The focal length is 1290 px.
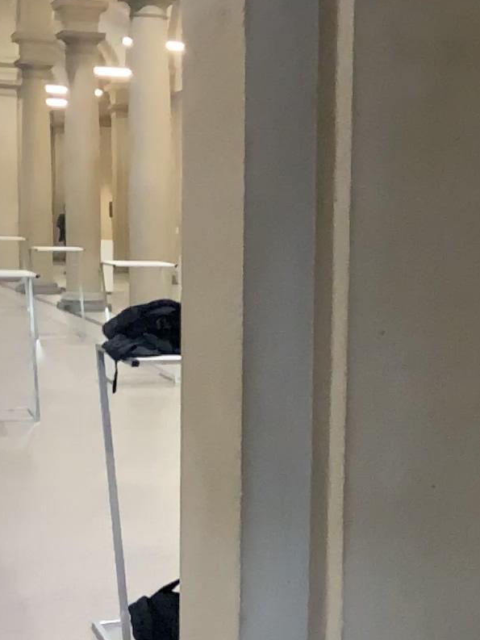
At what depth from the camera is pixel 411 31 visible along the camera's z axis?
2865 mm

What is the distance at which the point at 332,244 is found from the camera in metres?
2.92

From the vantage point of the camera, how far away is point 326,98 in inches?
116

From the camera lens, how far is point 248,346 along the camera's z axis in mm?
3153

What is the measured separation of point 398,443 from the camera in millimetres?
2940

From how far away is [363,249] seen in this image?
2.87 m

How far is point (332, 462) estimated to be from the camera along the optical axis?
2.95m
